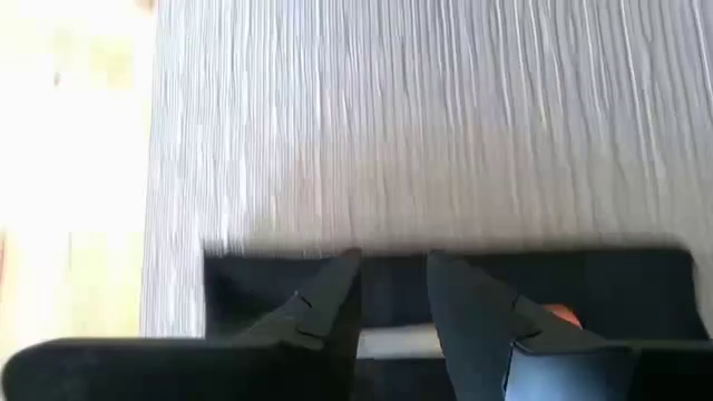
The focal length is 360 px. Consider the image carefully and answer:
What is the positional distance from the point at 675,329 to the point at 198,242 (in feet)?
0.79

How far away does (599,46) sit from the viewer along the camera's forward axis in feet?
0.58

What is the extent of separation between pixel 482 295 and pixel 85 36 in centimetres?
33.3

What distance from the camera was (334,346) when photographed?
6.3 centimetres

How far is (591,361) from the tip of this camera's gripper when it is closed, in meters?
0.07

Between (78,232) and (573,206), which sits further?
(78,232)

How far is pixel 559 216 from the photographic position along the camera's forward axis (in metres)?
0.17

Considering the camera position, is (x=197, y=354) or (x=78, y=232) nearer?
(x=197, y=354)

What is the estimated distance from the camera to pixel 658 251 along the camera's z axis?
15.8cm

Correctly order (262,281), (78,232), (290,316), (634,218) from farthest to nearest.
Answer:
(78,232) > (262,281) > (634,218) > (290,316)

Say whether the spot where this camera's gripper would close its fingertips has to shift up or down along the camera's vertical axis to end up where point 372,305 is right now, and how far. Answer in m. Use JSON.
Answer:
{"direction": "down", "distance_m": 0.031}

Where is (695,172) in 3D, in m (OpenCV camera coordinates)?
(0.152, -0.015, 0.161)

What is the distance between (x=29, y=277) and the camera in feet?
0.81

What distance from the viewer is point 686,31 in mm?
169

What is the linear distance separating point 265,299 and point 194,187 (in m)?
0.08

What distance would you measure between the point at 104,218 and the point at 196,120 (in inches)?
3.60

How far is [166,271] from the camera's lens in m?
0.22

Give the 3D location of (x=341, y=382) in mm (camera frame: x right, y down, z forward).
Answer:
(-4, 35, 71)

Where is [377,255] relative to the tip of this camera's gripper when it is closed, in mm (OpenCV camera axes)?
(-1, 8, 78)

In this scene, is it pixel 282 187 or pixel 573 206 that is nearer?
pixel 573 206

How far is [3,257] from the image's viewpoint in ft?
0.84

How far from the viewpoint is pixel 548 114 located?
17.9cm

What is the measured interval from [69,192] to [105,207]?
0.04 m

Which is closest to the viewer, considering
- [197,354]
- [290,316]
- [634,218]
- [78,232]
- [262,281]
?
[197,354]

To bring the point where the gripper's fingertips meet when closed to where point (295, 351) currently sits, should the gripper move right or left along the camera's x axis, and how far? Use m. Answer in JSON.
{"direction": "left", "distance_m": 0.017}

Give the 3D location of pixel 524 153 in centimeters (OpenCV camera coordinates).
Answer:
(8.2, -2.6, 17.9)
